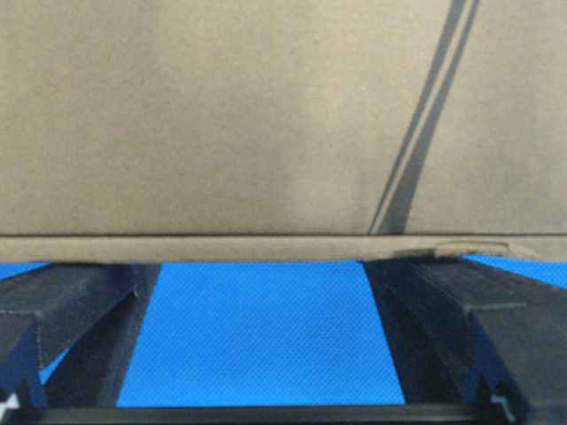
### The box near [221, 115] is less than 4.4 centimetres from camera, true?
no

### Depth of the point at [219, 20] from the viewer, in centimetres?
Estimated at 10.7 centimetres.

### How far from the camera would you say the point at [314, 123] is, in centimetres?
The point at [314, 123] sits about 9.4 centimetres away.

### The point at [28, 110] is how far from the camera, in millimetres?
Close to 93 millimetres.

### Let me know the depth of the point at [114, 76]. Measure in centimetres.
I'd estimate 9.3 centimetres.

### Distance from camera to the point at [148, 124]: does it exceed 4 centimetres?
yes

